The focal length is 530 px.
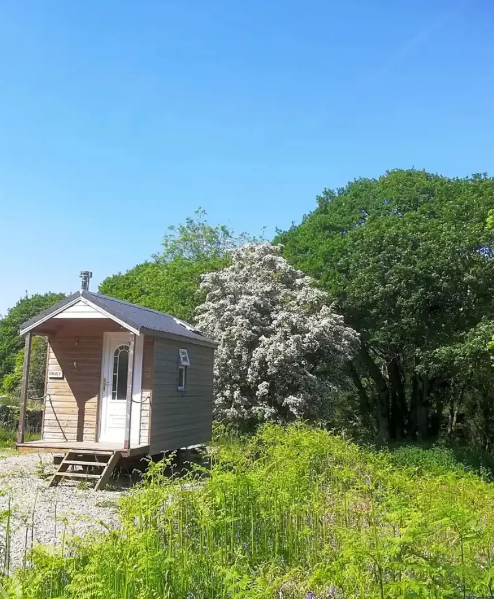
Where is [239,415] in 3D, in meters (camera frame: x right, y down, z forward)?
(-0.23, 3.76, 17.09)

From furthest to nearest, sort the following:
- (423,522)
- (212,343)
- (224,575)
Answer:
(212,343), (224,575), (423,522)

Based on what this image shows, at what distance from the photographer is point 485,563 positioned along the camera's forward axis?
4.22 metres

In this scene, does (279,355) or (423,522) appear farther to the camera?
(279,355)

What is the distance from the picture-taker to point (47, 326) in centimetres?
1141

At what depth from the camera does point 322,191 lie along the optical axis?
2397 cm

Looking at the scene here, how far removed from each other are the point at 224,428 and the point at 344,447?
16.4 feet

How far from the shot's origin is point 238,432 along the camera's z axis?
1716cm

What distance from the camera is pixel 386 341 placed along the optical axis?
19011mm

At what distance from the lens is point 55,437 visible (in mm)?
11458

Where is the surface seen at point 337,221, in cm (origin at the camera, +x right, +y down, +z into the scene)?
(378, -324, 2214)

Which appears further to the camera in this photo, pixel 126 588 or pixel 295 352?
pixel 295 352

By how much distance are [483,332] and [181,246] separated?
21909mm

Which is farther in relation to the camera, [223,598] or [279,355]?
[279,355]

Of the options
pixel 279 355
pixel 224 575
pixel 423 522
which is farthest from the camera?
pixel 279 355

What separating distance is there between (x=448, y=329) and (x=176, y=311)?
1012cm

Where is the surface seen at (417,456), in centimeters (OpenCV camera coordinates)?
(504, 468, 1586)

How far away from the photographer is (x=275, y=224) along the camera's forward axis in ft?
90.5

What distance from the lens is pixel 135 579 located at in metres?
2.90

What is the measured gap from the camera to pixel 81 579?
261 cm

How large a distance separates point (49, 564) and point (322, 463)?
625 cm

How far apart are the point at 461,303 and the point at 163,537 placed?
51.2 ft

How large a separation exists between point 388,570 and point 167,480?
2221 mm
